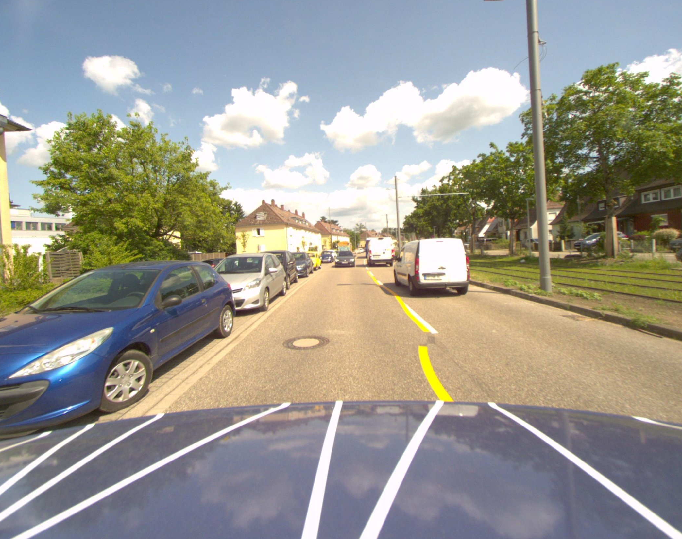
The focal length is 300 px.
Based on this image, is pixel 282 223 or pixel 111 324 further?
pixel 282 223

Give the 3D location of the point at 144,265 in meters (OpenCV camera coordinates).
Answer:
(-11.03, -0.26, 16.68)

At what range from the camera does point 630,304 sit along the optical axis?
8.08 m

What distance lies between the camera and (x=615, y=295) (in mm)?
9246

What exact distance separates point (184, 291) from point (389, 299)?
694 centimetres

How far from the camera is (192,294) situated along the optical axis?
444 centimetres

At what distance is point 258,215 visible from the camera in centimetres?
5076

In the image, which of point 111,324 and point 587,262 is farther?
point 587,262

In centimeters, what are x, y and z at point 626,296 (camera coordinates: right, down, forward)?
(863, 79, 911)

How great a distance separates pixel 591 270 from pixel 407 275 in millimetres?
13168

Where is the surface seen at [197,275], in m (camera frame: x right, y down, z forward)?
(-2.38, 0.09, 4.95)

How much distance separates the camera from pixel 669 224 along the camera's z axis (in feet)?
86.9

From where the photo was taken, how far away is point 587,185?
17375 millimetres

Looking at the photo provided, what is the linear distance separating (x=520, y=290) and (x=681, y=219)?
27.6m

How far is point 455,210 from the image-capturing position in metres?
46.0

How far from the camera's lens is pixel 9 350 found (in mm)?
2699

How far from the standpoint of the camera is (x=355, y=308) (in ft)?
28.2

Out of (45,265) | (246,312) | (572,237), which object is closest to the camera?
(246,312)

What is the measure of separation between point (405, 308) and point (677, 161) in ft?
49.4

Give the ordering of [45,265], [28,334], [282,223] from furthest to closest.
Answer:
[282,223] → [45,265] → [28,334]

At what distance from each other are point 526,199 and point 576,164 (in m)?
5.16

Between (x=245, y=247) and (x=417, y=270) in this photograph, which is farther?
(x=245, y=247)

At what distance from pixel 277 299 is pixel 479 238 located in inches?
2884
